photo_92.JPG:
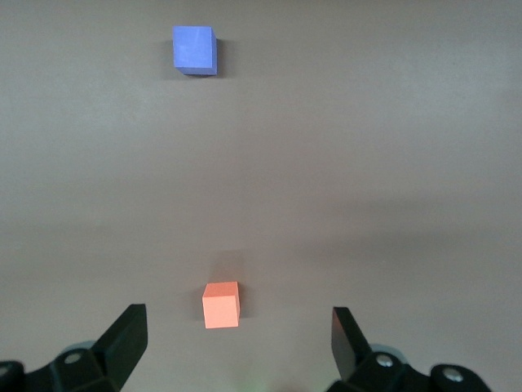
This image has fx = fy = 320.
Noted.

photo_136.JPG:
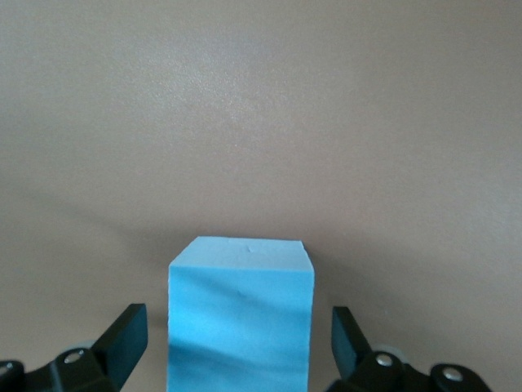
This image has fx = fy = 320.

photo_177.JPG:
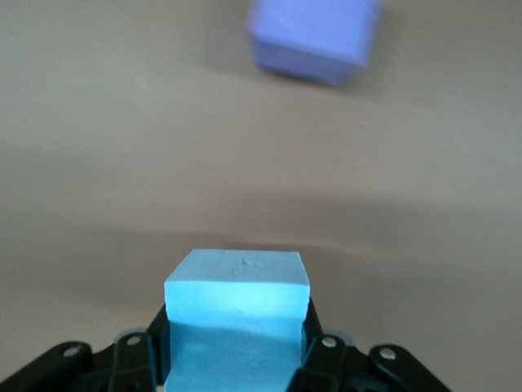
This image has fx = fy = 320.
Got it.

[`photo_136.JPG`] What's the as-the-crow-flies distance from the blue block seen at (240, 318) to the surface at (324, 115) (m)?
about 0.120m
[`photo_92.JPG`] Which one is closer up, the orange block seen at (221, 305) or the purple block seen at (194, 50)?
the purple block
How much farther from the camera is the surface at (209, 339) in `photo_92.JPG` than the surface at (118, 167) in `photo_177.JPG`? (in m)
0.422m
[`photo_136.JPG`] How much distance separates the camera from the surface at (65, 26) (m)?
about 0.178m
